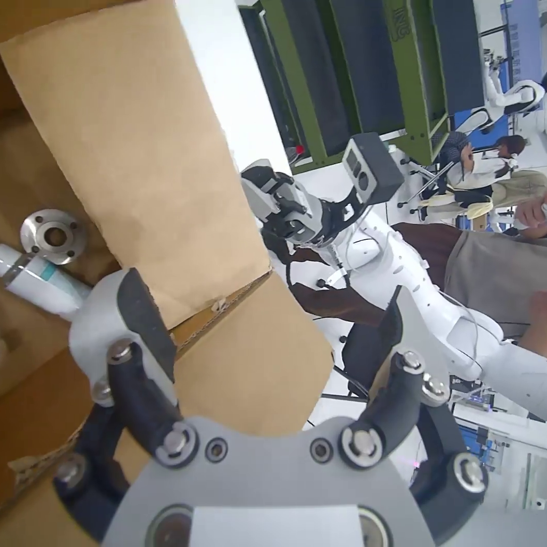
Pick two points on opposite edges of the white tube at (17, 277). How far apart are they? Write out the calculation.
True size ~ 3.5 cm
Edges: (10, 291), (29, 255)
Apparent size = sqrt((29 - 10)**2 + (291 - 255)**2) = 41 px
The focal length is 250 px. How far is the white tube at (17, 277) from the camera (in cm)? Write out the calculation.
Distance from the camera = focal length * true size / apparent size = 250 * 3.5 / 41 = 21.3 cm
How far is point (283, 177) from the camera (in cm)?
28.3
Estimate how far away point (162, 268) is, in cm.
20.2
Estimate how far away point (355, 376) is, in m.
1.29
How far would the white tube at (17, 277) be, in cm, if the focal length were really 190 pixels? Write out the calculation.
Distance from the camera = focal length * true size / apparent size = 190 * 3.5 / 41 = 16.2 cm
